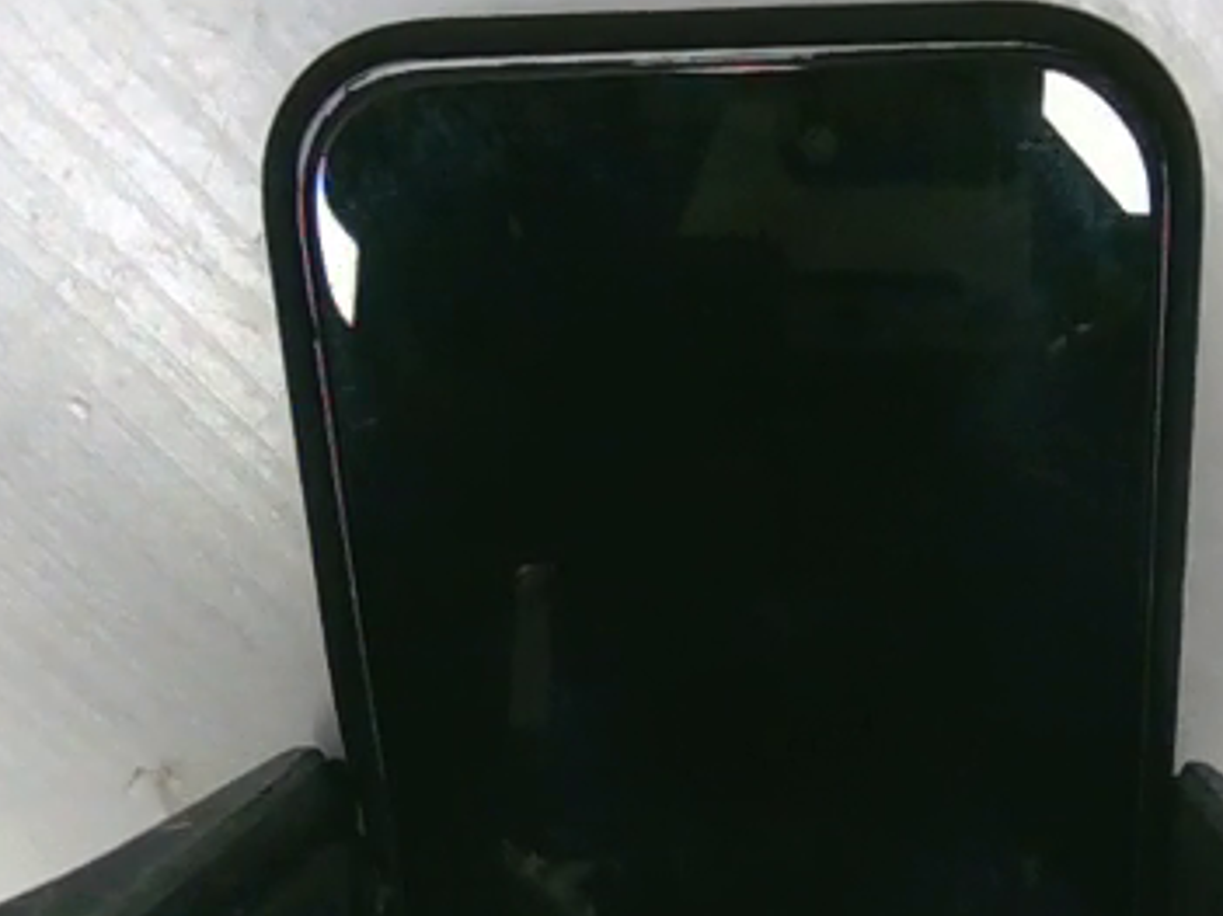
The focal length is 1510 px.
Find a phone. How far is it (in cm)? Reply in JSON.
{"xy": [736, 269], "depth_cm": 12.4}
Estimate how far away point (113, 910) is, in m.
0.10
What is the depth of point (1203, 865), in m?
0.12
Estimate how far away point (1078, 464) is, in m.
0.13
